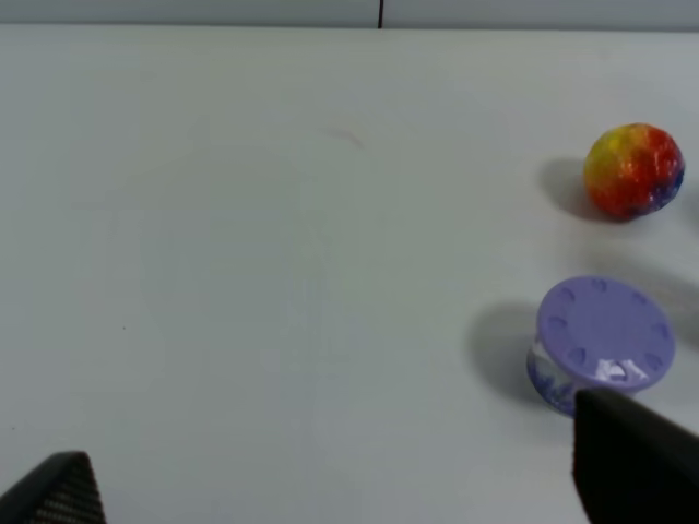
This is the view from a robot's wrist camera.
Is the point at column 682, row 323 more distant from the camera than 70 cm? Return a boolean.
false

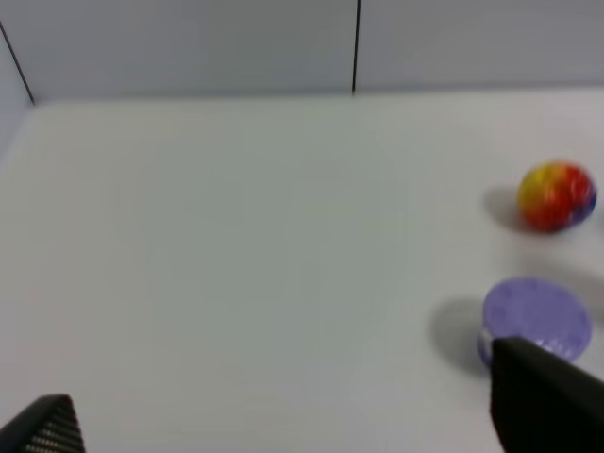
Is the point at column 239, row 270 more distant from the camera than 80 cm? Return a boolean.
false

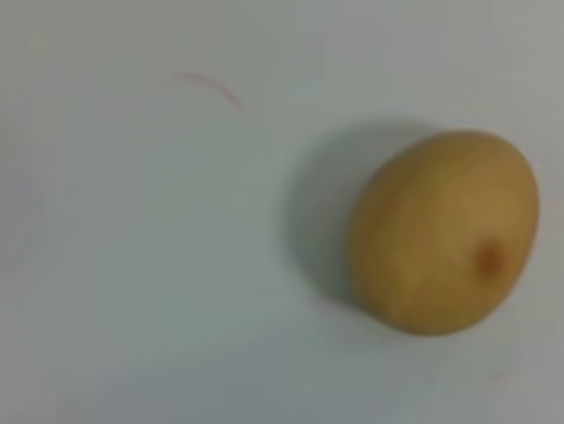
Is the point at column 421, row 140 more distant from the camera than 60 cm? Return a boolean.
false

